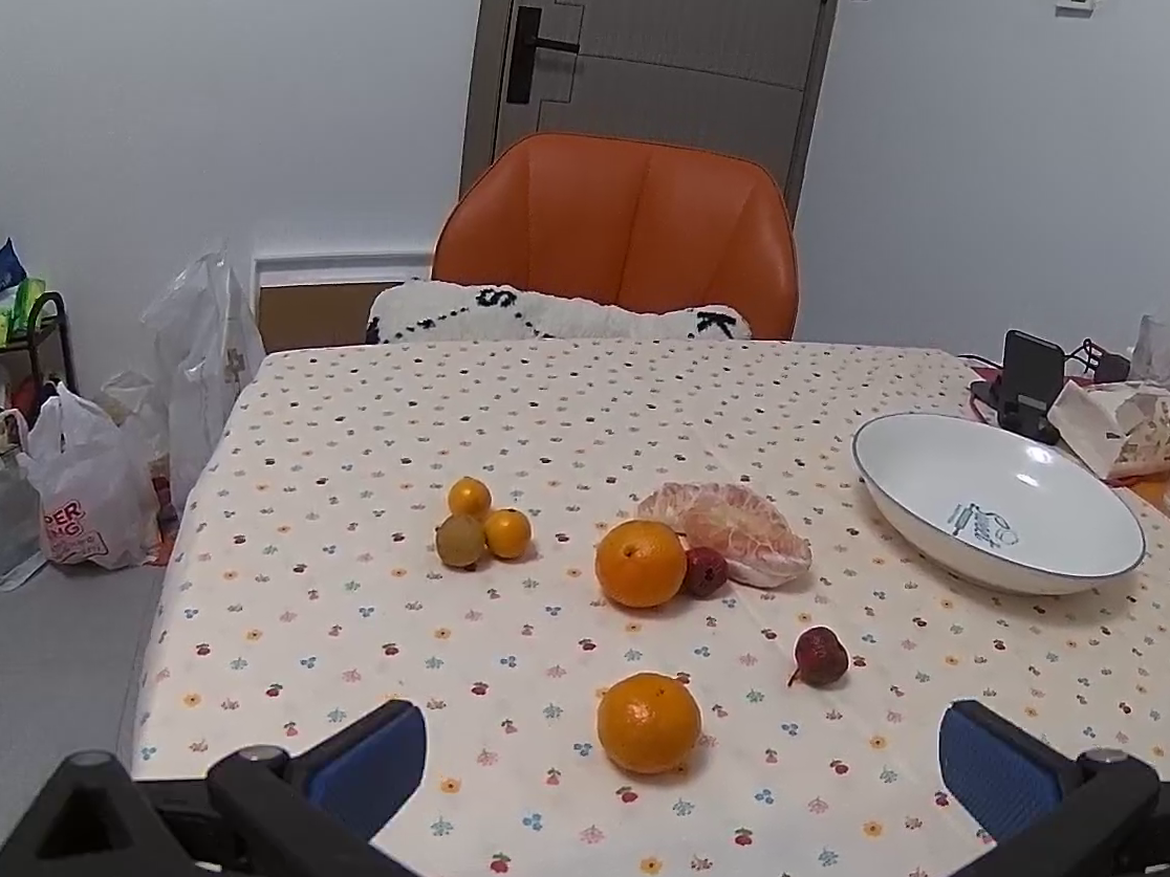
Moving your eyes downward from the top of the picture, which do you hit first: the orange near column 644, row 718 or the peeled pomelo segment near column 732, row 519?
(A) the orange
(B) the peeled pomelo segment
(B) the peeled pomelo segment
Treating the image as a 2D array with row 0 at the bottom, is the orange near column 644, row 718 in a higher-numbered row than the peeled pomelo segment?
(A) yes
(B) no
(B) no
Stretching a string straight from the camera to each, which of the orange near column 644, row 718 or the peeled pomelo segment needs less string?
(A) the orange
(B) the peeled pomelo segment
(A) the orange
